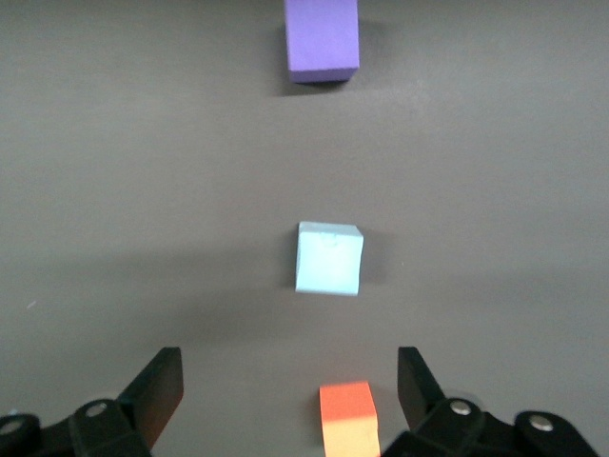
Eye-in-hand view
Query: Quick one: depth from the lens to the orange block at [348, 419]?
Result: roughly 39.6 cm
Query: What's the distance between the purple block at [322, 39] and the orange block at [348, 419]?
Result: roughly 37.9 cm
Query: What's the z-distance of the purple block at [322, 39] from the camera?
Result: roughly 31.5 cm
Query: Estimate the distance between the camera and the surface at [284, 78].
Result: roughly 37.6 cm
